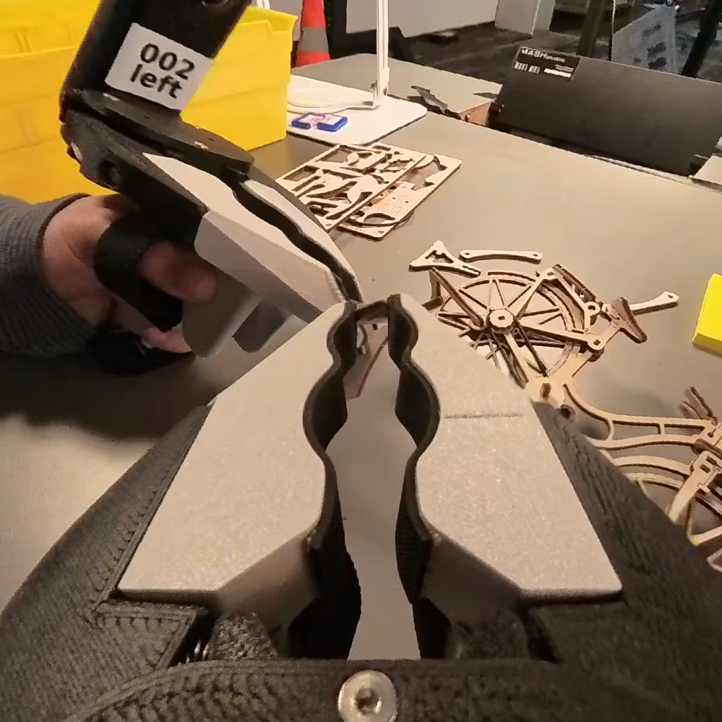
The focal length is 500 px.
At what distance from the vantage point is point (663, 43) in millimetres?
1929

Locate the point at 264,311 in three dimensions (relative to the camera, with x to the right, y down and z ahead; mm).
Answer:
(-40, -20, 209)

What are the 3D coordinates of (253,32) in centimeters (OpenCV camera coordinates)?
(-8.6, -26.2, 40.0)

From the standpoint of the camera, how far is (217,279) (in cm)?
18.4

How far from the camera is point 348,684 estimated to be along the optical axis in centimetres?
5.3

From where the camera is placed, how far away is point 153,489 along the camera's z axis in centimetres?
8.0

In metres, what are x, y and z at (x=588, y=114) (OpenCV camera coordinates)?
(0.263, -0.285, 0.573)

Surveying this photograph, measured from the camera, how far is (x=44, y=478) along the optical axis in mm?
206

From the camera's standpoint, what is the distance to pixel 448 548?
0.069m

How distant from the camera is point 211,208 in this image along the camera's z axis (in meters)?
0.164

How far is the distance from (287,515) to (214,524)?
11 millimetres

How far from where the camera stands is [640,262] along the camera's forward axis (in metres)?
0.344

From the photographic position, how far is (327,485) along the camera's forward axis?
79mm
